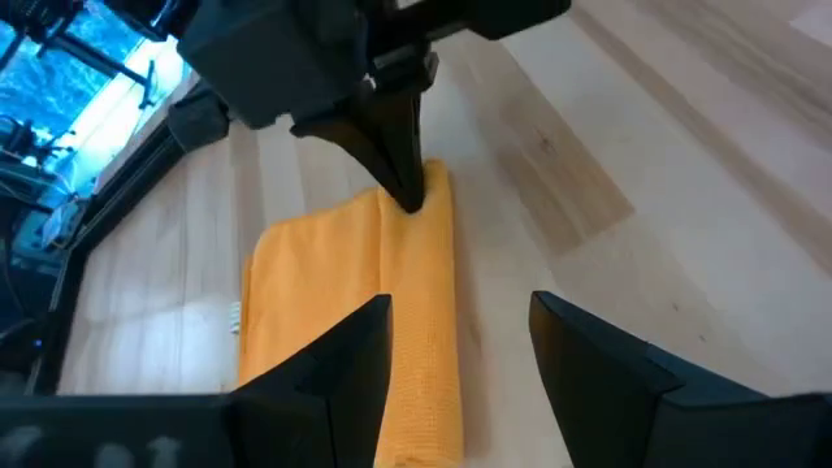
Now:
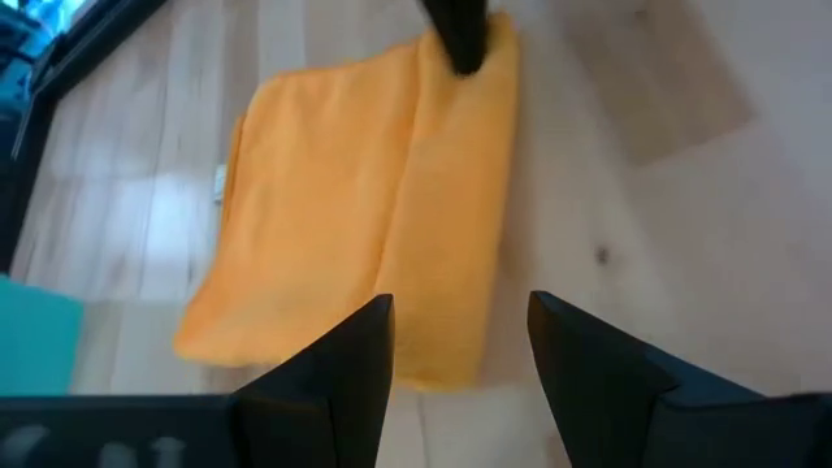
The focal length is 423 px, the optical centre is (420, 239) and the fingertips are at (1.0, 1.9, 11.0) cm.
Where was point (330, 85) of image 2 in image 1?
[315, 229]
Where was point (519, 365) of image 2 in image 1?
[497, 435]
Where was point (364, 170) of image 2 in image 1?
[349, 296]
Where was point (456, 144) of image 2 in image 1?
[413, 270]
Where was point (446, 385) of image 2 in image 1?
[438, 465]
